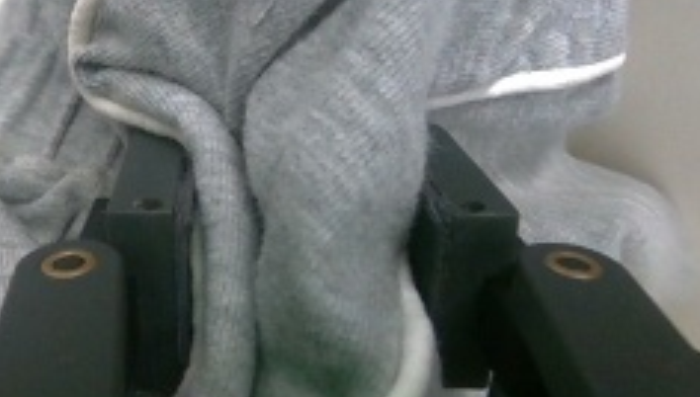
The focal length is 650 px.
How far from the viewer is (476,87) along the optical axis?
106mm

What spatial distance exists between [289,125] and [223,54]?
0.058ft

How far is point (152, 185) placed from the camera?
3.21 inches

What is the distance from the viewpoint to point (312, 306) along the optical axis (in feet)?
0.26

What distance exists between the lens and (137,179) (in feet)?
0.27

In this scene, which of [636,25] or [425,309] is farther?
[636,25]

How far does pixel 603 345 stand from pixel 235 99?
0.05 m

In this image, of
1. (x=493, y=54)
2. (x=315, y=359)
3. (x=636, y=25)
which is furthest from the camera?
(x=636, y=25)

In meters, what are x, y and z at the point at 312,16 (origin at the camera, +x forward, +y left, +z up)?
(0.086, 0.005, 0.025)

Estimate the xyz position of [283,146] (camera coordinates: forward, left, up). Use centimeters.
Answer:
(8.1, 0.9, 0.7)

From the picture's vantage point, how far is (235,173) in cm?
8.9

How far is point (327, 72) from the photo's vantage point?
0.269ft

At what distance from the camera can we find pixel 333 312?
78 millimetres

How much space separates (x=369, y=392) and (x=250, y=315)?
0.058 feet

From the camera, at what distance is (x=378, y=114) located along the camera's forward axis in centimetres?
8.1

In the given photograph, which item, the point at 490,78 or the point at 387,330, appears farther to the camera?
the point at 490,78

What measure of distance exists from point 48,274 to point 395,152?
4.4cm
